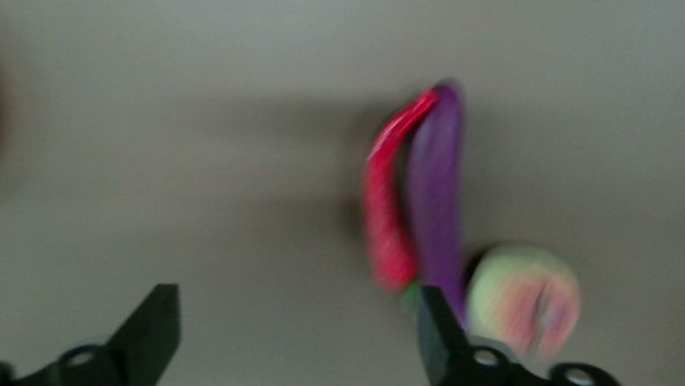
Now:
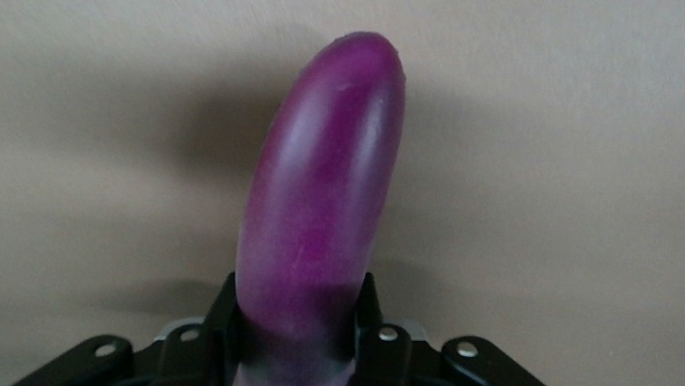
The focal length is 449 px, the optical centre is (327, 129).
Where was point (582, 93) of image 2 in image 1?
[536, 77]
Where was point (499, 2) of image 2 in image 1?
[486, 47]
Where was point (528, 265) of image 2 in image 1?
[530, 163]
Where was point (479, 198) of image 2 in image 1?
[497, 134]
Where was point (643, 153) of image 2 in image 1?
[577, 98]
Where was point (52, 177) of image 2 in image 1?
[314, 156]
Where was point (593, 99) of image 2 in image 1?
[542, 79]
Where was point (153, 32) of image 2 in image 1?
[345, 91]
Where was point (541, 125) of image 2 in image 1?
[519, 95]
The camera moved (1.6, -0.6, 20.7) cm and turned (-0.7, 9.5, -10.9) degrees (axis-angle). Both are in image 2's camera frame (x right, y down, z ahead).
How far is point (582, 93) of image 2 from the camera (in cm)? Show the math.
Same point in image 1: (536, 77)
Lens distortion: small
Corrected for the turn = (536, 77) rotated by (0.7, -9.5, 10.9) degrees = (458, 106)
Shift in x = 458 − 582 = -124 px
Pixels from centre = 458 − 327 = 131 px
Depth = (focal length × move right − pixels from centre × move ahead) ÷ shift = (449 × 1.6 − 131 × 20.7) ÷ (-124) = (718.4 − 2711.7) ÷ (-124) = -1993.3 ÷ (-124) = 16.1 cm
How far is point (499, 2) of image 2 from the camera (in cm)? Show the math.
Same point in image 1: (486, 47)
Lens distortion: small
Corrected for the turn = (486, 47) rotated by (0.7, -9.5, 10.9) degrees = (419, 69)
Shift in x = 419 − 499 = -80 px
Pixels from centre = 419 − 327 = 92 px
Depth = (focal length × move right − pixels from centre × move ahead) ÷ shift = (449 × 1.6 − 92 × 20.7) ÷ (-80) = (718.4 − 1904.4) ÷ (-80) = -1186 ÷ (-80) = 14.8 cm
